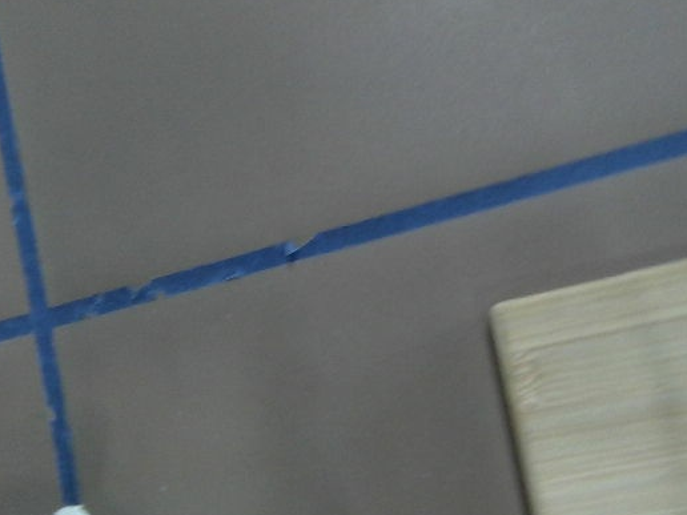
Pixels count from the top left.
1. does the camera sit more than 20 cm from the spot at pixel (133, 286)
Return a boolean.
true
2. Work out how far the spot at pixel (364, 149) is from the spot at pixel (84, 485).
about 20.2 cm
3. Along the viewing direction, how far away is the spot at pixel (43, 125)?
about 30.2 cm
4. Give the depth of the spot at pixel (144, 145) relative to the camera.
about 29.2 cm
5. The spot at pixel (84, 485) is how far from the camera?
about 28.3 cm
